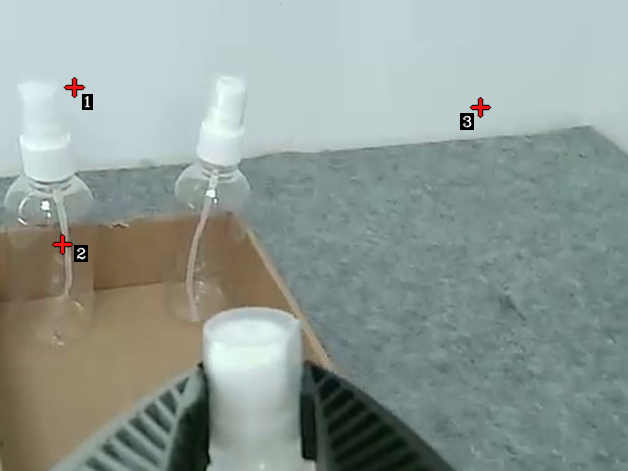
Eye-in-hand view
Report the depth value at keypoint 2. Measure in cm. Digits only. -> 41.2
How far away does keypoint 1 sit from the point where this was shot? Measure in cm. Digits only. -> 54.9
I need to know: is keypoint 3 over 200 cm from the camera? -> no
